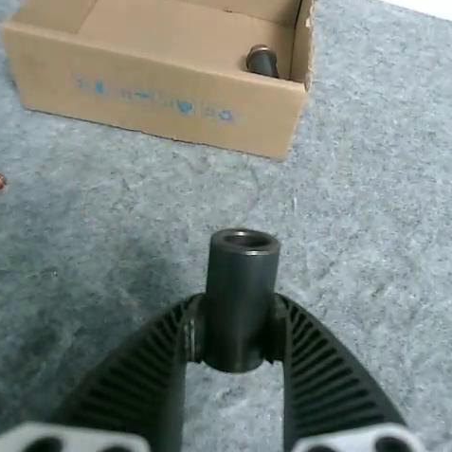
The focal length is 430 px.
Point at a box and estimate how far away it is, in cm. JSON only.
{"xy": [163, 92], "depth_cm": 21.9}
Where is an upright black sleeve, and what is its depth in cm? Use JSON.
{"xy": [243, 282], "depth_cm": 11.5}
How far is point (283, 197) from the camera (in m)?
0.235
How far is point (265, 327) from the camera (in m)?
0.122
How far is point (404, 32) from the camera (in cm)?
35.6
